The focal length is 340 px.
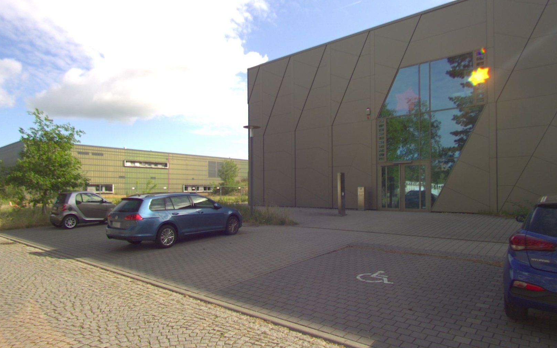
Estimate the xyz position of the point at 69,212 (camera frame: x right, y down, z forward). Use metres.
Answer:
(-8.75, 1.56, 13.95)

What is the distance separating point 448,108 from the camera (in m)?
16.9

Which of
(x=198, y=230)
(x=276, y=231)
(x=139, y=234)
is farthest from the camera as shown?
(x=276, y=231)

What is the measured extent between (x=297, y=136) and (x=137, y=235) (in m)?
15.1

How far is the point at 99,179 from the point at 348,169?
62939 mm

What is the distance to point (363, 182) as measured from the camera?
19.4m

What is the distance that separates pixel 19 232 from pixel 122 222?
801 centimetres

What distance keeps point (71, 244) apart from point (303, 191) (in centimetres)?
1419

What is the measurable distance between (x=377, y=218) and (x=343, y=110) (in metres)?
7.78

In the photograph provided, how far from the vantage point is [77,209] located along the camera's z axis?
46.8 ft

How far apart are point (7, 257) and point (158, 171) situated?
74395 millimetres

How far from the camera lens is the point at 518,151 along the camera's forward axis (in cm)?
1513

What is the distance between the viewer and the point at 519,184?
1505cm

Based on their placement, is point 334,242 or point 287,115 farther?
point 287,115

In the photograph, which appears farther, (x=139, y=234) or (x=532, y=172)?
(x=532, y=172)

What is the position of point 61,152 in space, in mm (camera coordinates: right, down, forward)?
(-10643, -1015, 16453)

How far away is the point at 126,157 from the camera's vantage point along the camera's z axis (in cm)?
7297

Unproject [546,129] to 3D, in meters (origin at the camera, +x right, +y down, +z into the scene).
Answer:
(11.00, -1.75, 14.59)

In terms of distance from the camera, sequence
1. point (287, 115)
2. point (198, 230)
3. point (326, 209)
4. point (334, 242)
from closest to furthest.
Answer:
point (334, 242) → point (198, 230) → point (326, 209) → point (287, 115)

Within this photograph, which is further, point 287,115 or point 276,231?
point 287,115

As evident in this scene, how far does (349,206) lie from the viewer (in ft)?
65.1

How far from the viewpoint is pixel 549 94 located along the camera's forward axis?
1459cm

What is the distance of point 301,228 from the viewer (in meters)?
12.6
